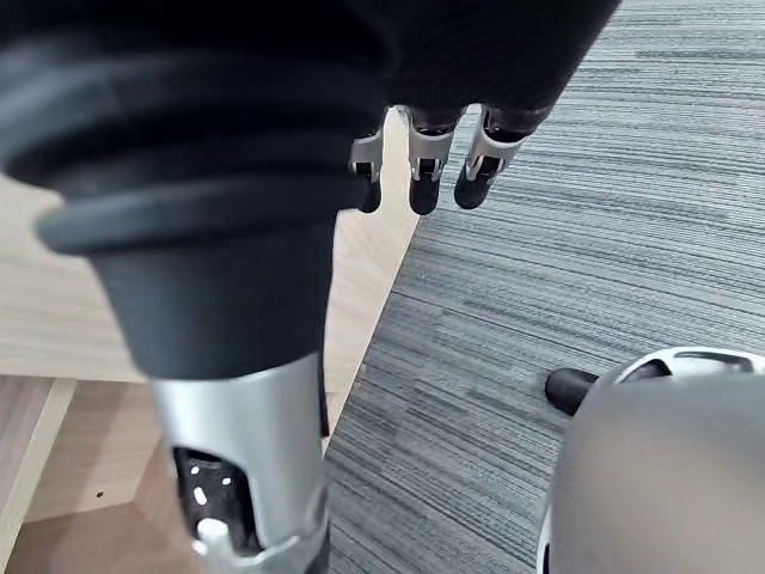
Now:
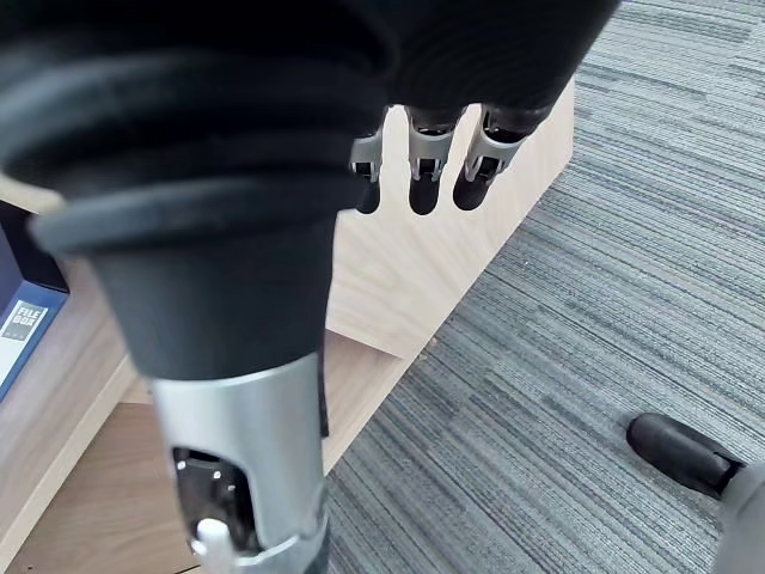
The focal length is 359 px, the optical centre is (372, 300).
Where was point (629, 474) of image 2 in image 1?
[553, 439]
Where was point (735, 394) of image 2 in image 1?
[617, 343]
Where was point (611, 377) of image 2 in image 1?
[516, 357]
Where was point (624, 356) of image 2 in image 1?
[521, 336]
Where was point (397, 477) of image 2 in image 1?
[360, 507]
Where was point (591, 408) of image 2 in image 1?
[507, 389]
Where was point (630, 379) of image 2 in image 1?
[531, 354]
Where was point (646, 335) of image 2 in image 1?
[533, 312]
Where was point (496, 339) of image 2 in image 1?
[416, 349]
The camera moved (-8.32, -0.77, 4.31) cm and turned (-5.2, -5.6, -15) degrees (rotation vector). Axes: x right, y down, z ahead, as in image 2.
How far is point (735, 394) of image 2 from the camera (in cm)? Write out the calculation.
Same point in image 1: (617, 343)
Lens distortion: too large to triangulate
Depth ≈ 44.5 cm
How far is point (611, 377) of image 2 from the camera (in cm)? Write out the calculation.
Same point in image 1: (516, 357)
Lens distortion: small
With the camera's turn undone = (516, 357) rotated by (5.2, 5.6, 15) degrees = (539, 367)
Shift in x = 539 − 611 = -72 px
Pixels from centre = 539 − 372 = 167 px
Depth = (focal length × move right − pixels from centre × move ahead) / shift = (359 × (-8.32) − 167 × 4.31) / (-72) = (-2986.88 − 719.77) / (-72) = -3706.65 / (-72) = 51.5 cm
